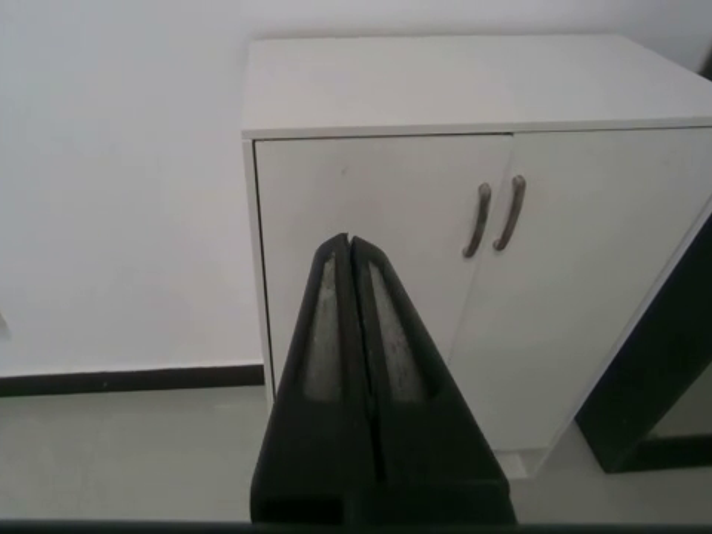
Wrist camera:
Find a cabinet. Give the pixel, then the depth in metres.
column 488, row 223, 0.495 m
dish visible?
no
